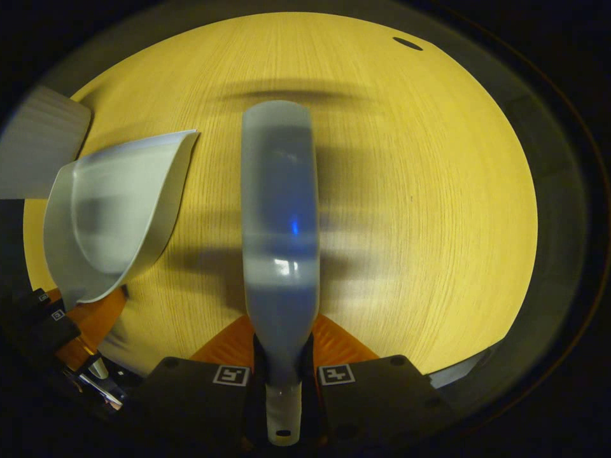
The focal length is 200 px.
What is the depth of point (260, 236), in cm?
9.1
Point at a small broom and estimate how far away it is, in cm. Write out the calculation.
Position in the image: (280, 216)
Endpoints: (243, 274), (319, 272)
Span in pixels = √((319 - 243)² + (274 - 272)²) = 76 px
Physical span ≈ 3.7 cm
Depth = focal length · physical span / span in pixels = 200 · 3.7 / 76 = 9.7 cm
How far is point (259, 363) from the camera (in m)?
0.078
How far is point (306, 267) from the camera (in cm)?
9.2
